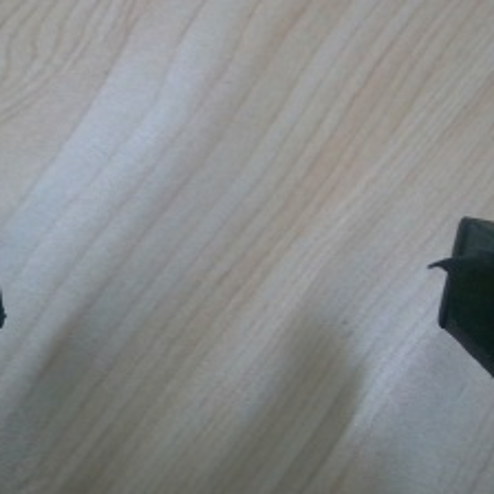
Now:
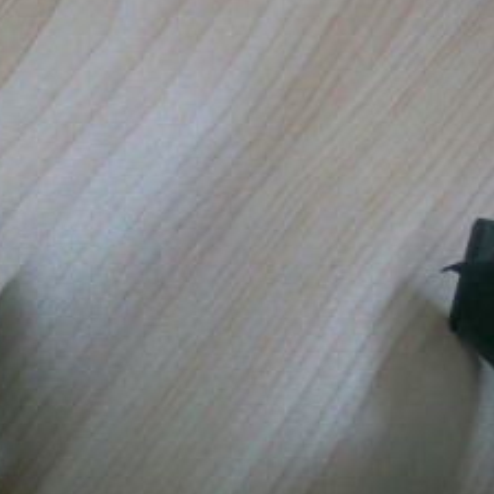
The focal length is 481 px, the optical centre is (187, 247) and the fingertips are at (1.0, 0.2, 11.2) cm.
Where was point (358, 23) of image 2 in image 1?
[375, 101]
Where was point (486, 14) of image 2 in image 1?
[484, 99]
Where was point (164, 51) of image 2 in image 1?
[206, 120]
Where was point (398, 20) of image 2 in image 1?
[409, 101]
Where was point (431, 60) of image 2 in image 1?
[435, 140]
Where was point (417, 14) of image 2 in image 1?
[426, 96]
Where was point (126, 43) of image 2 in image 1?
[174, 109]
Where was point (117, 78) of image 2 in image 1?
[166, 143]
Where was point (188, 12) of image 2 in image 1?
[228, 82]
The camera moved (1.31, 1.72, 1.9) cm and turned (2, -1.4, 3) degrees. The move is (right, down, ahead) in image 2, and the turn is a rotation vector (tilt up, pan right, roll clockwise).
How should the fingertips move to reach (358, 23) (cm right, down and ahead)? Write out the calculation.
Match in image 1: (375, 101)
Lens distortion: small
With the camera's turn undone = (375, 101) rotated by (-2, 1.4, -3) degrees = (379, 108)
Disparity in y = 108 - 23 = 85 px
Pixels from centre = 108 - 247 = -139 px
Depth = (focal length · move down - pixels from centre · move ahead) / disparity = (481 · 1.72 - (-139) · 1.9) / 85 = (827.32 - (-264.1)) / 85 = 1091.42 / 85 = 12.8 cm
Right of the camera = (x - centre x) · depth / focal length = (358 - 187) · 12.8 / 481 = 4.6 cm
Down from the camera = (y - centre y) · depth / focal length = (23 - 247) · 12.8 / 481 = -6.0 cm
From the fingertips = (right, down, depth) - fingertips = (4.6, -6.0, 12.8) - (1.0, 0.2, 11.2) = (3.6, -6.2, 1.6) cm
Would the fingertips close on that exact spot? no
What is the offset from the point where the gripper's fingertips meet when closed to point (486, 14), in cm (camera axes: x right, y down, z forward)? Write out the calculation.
Match in image 1: (484, 99)
Lens distortion: small
With the camera's turn undone = (484, 99) rotated by (-2, 1.4, -3) degrees = (489, 99)
Disparity in y = 99 - 14 = 85 px
Pixels from centre = 99 - 247 = -148 px
Depth = (focal length · move down - pixels from centre · move ahead) / disparity = (481 · 1.72 - (-148) · 1.9) / 85 = (827.32 - (-281.2)) / 85 = 1108.52 / 85 = 13.0 cm
Right of the camera = (x - centre x) · depth / focal length = (486 - 187) · 13.0 / 481 = 8.1 cm
Down from the camera = (y - centre y) · depth / focal length = (14 - 247) · 13.0 / 481 = -6.3 cm
From the fingertips = (right, down, depth) - fingertips = (8.1, -6.3, 13.0) - (1.0, 0.2, 11.2) = (7.1, -6.5, 1.8) cm
Would the fingertips close on that exact spot? no
